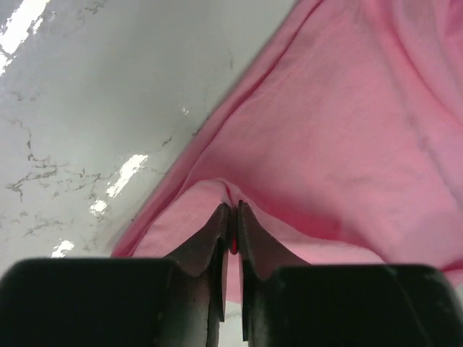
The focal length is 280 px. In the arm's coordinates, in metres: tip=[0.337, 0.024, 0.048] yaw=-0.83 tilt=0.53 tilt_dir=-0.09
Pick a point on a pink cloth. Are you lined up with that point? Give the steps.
Pink cloth: pixel (336, 136)
Going straight down, the gripper lands at: (216, 186)
Gap right in the picture ≈ 0.098 m
Gap up in the picture ≈ 0.011 m
Picture right, in the arm's axes = (cos(yaw), sin(yaw)) = (cos(-0.83), sin(-0.83)) = (0.675, -0.738)
Picture up, in the arm's axes = (-sin(yaw), cos(yaw)) = (0.738, 0.675)
Move = gap right × picture right + gap up × picture up = 0.098 × (0.675, -0.738) + 0.011 × (0.738, 0.675) = (0.074, -0.065) m
New position = tip + move = (0.337, 0.024) + (0.074, -0.065) = (0.411, -0.041) m
Length of the move = √(0.074² + (-0.065)²) = 0.098 m
Lined up (within 0.02 m)? 0.098 ≥ 0.02, so no
